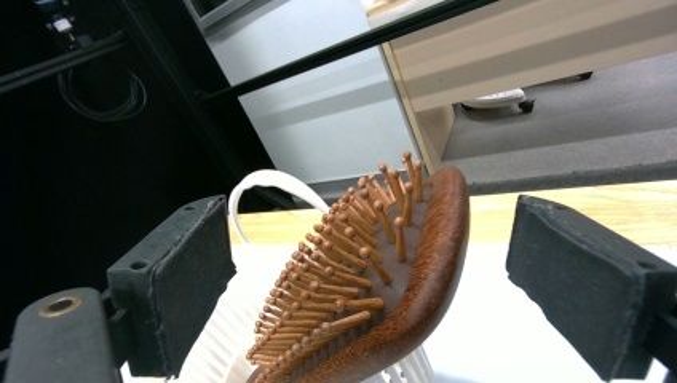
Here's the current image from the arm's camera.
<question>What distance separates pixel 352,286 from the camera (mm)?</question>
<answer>89 millimetres</answer>
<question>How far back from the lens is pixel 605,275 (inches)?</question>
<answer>2.6 inches</answer>
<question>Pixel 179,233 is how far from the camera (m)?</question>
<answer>0.079 metres</answer>
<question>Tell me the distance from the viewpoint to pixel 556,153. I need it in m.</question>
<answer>1.300 metres</answer>
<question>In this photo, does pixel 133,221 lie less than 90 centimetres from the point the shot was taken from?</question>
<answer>Nope</answer>
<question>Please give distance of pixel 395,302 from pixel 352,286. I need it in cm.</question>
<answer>1.4 centimetres</answer>
